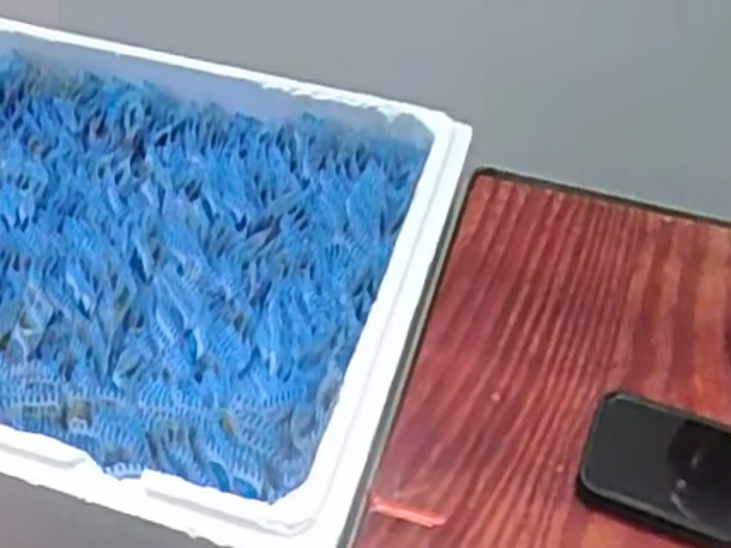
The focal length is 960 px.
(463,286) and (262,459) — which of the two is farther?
(463,286)

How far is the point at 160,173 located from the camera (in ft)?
2.44

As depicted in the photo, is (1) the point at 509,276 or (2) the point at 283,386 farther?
(1) the point at 509,276

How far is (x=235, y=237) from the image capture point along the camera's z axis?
2.267ft

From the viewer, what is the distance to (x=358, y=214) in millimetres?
718

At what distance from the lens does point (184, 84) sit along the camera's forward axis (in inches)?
30.89

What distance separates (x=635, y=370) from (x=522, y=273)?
0.10m

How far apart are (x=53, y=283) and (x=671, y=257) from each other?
1.406ft

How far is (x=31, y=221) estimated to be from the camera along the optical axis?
0.69m

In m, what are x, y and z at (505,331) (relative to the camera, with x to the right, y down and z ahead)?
(0.087, 0.038, 0.635)

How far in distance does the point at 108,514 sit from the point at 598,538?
259 millimetres

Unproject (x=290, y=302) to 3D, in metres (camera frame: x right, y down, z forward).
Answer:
(-0.054, 0.020, 0.652)

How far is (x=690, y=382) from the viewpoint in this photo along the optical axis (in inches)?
24.53

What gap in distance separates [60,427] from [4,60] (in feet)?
1.33

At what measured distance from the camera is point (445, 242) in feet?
2.25

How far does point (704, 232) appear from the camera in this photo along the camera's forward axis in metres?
0.73

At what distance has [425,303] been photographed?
63.8cm

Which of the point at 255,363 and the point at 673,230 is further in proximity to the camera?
the point at 673,230

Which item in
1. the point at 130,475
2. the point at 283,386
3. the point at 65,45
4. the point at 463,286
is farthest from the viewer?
the point at 65,45

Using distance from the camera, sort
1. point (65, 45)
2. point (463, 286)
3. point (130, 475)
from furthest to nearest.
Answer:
point (65, 45), point (463, 286), point (130, 475)

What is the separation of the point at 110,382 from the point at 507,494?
24.9 cm

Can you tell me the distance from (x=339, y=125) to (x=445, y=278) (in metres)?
0.19

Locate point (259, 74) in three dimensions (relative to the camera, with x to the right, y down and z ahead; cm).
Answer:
(-8.9, -16.1, 78.1)
